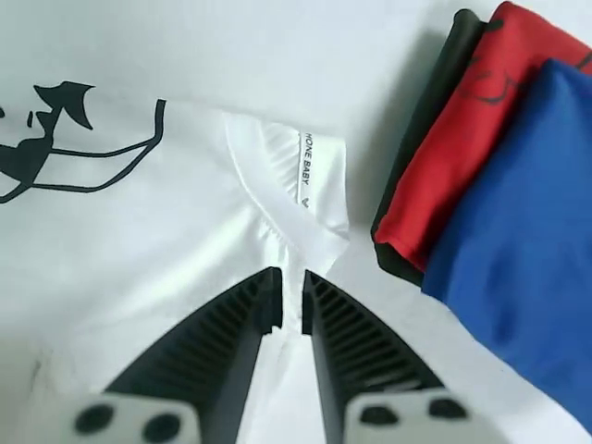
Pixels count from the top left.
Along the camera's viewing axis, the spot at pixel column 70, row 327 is 23.4 centimetres out.
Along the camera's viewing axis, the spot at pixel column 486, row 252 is 18.3 centimetres out.
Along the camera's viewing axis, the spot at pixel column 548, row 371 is 19.5 centimetres out.
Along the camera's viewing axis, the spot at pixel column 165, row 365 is 9.0 centimetres out.
